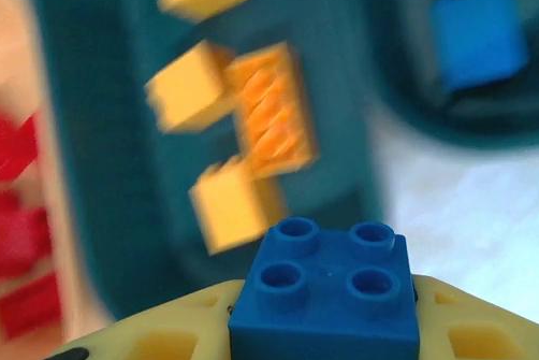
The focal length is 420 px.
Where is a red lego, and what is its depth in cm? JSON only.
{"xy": [31, 307], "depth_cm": 28.7}
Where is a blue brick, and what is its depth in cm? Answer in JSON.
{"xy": [322, 324], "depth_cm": 7.1}
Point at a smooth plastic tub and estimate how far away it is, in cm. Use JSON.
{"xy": [107, 39], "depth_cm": 26.3}
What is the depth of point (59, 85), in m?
0.23
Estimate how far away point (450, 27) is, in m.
0.19
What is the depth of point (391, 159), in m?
0.23
